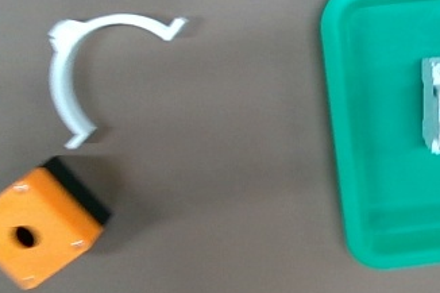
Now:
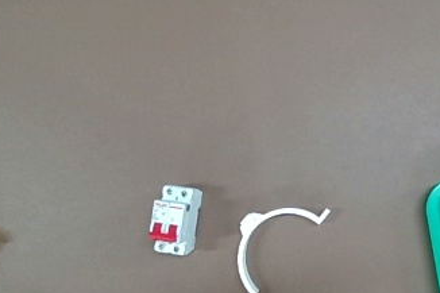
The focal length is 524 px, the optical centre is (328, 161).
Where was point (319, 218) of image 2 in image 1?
[168, 31]
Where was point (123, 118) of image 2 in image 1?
out of view
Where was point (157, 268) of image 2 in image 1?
out of view
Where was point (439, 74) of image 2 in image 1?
out of view
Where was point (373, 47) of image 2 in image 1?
out of view
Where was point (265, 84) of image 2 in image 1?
out of view
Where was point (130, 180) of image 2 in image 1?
out of view
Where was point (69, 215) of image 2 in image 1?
out of view
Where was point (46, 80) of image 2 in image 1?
out of view
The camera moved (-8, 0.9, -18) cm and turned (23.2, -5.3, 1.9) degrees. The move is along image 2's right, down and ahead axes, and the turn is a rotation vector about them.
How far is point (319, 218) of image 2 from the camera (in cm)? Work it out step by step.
Same point in image 1: (168, 31)
Lens distortion: small
Corrected for the turn = (168, 31) rotated by (-23.2, 5.3, -1.9) degrees = (222, 252)
Shift in x = 222 − 319 = -97 px
Pixels from centre = 222 − 328 = -106 px
Depth = (focal length × move right − pixels from centre × move ahead) / shift = (524 × (-8) − (-106) × (-18)) / (-97) = (-4192 − 1908) / (-97) = -6100 / (-97) = 62.9 cm
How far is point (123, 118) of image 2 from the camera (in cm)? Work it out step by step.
Same point in image 1: out of view, so can't triangulate
Depth ≈ 65.9 cm
